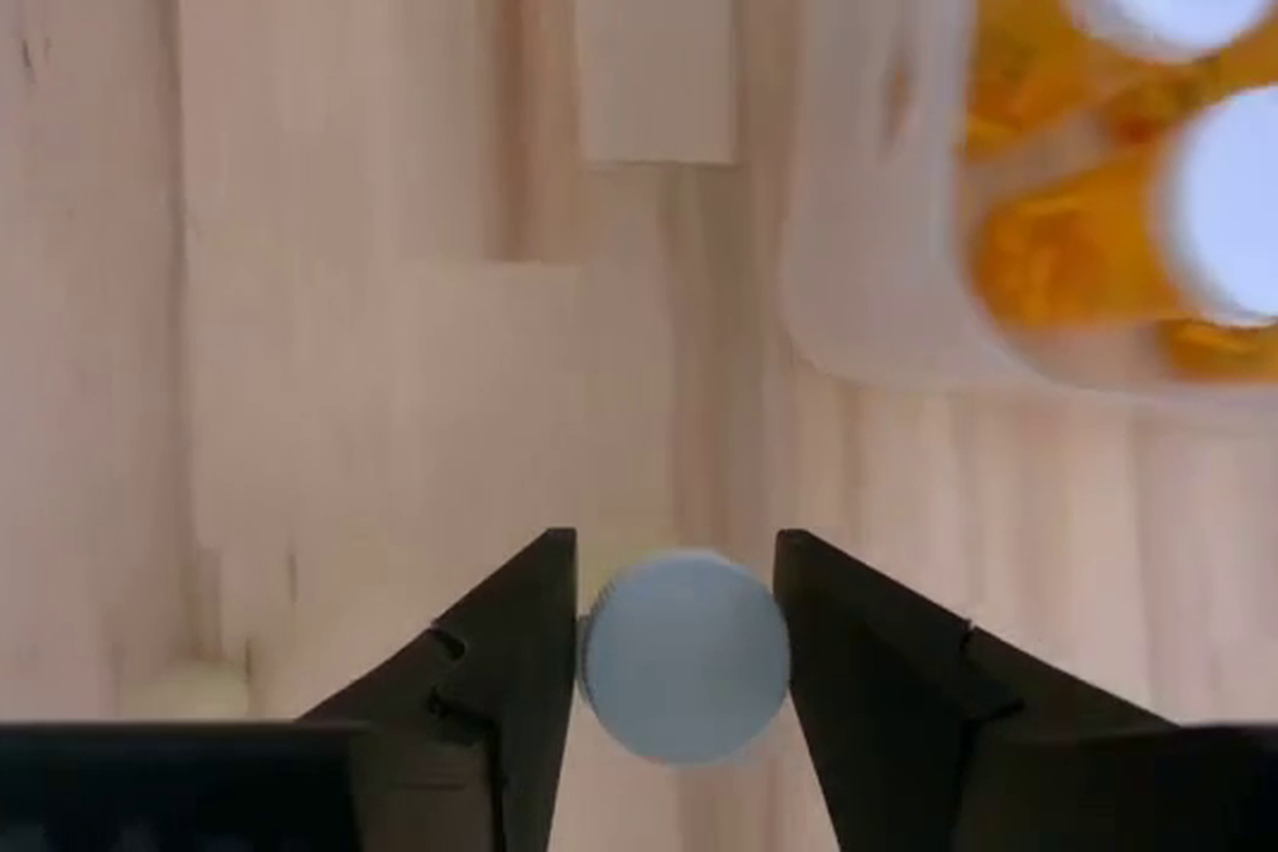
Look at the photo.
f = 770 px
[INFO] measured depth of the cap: 85 millimeters
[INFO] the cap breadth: 24 millimeters
